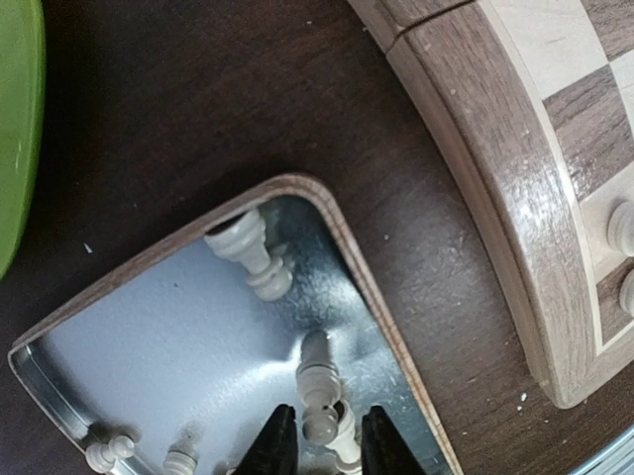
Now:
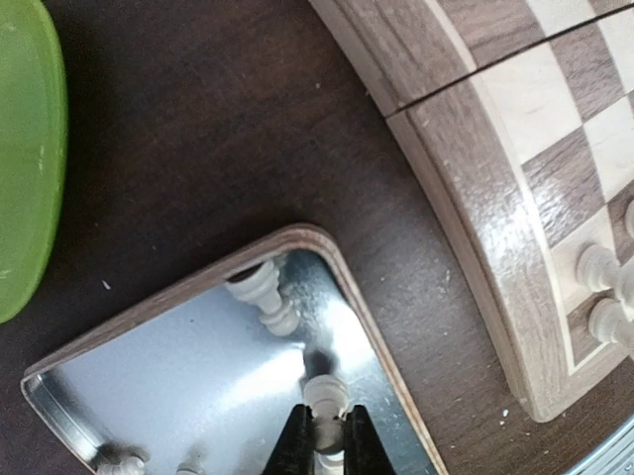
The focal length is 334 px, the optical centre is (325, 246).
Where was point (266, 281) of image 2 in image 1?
[250, 233]
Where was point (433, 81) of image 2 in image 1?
[435, 1]
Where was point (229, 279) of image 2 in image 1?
[208, 232]
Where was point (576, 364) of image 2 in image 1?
[604, 343]
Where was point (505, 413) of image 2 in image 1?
[523, 397]
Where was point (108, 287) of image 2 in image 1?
[90, 250]
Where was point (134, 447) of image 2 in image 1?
[124, 426]
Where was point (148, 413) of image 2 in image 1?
[135, 388]
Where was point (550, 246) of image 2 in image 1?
[578, 200]
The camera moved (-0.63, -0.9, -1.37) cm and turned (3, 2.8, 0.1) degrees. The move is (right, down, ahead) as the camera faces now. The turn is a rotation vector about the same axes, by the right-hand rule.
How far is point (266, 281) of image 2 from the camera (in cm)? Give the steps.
In image 1: (250, 233)
Lens distortion: small
Without the rotation = (250, 233) rotated by (-3, -2.8, -0.1) degrees = (233, 251)
Disparity in x = 233 - 266 = -33 px
Pixels from centre = 233 - 325 = -92 px
Depth = (focal length × move right - pixels from centre × move ahead) / disparity = (334 × (-0.63) - (-92) × (-1.37)) / (-33) = (-210.42 - 126.04) / (-33) = -336.46 / (-33) = 10.2 cm
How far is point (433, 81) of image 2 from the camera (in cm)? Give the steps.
In image 1: (435, 1)
Lens distortion: too large to triangulate
Depth by eye ≈ 7.6 cm
